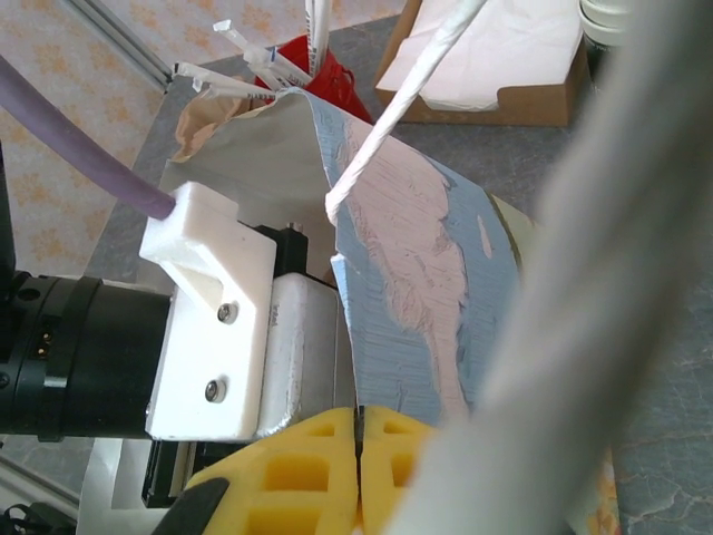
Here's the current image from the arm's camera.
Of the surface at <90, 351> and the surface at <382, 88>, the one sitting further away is the surface at <382, 88>.
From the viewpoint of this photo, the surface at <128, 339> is 0.149 meters away.
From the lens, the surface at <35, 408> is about 0.140 meters away.
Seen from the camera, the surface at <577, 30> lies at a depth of 0.405 meters.
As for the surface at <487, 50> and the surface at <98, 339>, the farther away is the surface at <487, 50>.
